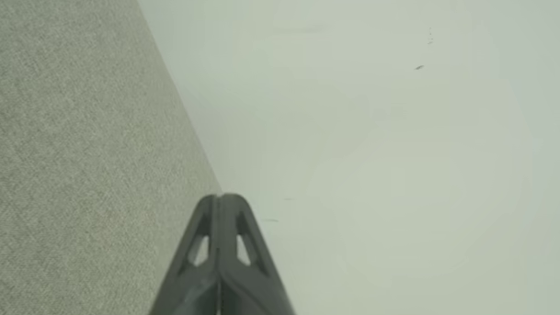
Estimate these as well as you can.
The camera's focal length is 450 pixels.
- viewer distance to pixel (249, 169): 25.2 inches
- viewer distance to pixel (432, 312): 30.0 inches
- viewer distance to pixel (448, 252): 27.3 inches
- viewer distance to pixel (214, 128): 23.9 inches
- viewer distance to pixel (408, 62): 21.6 inches
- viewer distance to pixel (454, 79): 21.9 inches
